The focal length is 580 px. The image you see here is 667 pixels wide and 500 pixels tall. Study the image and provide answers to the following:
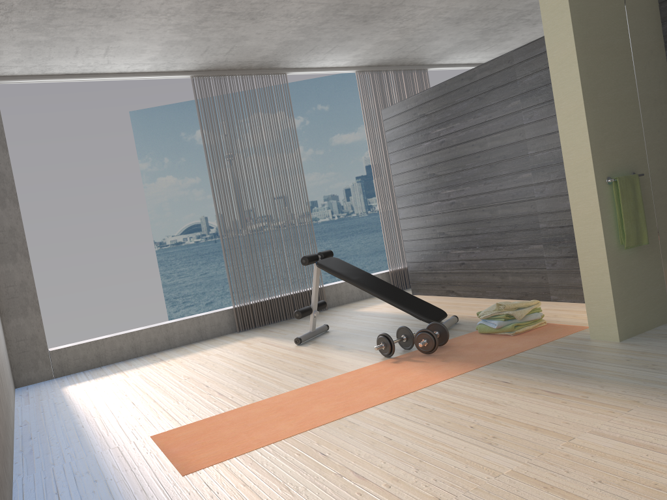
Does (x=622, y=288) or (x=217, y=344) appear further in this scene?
(x=217, y=344)

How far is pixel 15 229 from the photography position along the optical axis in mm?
5241

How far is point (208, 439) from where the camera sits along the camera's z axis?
9.75 ft

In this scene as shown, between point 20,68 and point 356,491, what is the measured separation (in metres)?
4.73

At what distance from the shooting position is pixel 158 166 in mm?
35793

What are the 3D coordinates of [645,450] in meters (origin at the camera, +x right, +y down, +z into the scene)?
(1.11, 0.72, 2.06)

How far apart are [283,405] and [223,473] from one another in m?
0.84

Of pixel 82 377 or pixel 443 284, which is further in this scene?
pixel 443 284

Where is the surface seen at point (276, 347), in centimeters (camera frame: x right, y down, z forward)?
(-50, 85, 502)

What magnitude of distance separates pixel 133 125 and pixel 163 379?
112ft

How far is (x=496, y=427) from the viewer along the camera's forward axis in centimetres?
249

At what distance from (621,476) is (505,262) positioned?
3518mm

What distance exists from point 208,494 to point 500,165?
3.88 metres

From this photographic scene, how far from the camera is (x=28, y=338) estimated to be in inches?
207

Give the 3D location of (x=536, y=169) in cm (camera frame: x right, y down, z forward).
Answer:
(169, -67, 482)

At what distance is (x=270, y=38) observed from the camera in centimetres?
537

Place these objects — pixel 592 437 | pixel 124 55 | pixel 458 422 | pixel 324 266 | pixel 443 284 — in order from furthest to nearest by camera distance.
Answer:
pixel 443 284, pixel 124 55, pixel 324 266, pixel 458 422, pixel 592 437

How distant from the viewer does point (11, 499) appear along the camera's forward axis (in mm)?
2568

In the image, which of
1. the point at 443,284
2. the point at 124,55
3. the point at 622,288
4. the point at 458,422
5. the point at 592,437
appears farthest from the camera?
the point at 443,284

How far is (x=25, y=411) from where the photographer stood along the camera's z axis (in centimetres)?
428

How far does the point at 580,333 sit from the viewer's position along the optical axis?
3.76 meters

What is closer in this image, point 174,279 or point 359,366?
point 359,366

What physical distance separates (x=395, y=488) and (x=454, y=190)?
4.04m
